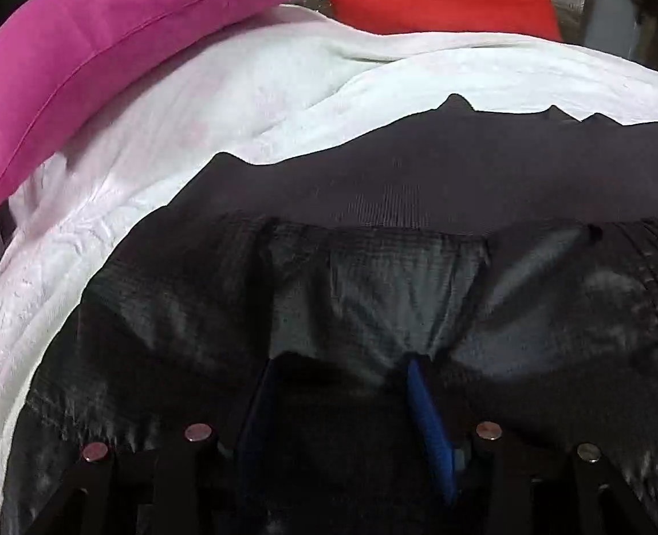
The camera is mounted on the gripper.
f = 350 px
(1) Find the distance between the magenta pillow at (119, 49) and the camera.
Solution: 198 mm
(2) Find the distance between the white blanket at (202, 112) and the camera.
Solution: 284 mm
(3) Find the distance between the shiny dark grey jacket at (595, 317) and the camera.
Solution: 94 mm
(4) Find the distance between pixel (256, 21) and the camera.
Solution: 292 mm
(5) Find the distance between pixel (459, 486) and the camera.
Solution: 60 mm
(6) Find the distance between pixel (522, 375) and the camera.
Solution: 97 mm
